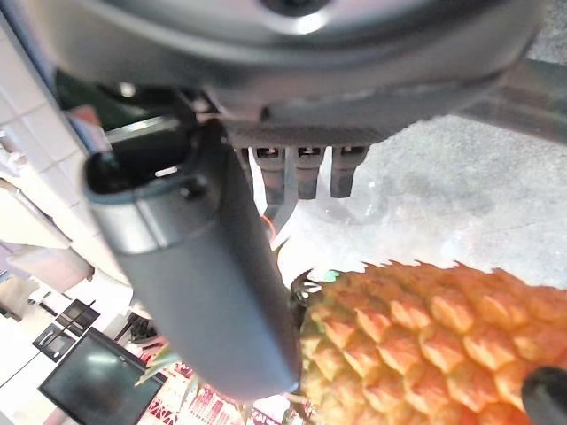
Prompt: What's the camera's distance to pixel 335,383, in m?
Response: About 0.121 m.

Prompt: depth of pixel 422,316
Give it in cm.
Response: 12.0 cm, roughly.

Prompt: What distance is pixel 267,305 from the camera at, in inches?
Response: The depth is 2.9 in.

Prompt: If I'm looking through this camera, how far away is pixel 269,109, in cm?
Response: 5.6 cm, roughly.

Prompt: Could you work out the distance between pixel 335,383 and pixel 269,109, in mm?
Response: They're about 121 mm apart.

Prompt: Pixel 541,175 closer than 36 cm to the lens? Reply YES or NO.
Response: NO

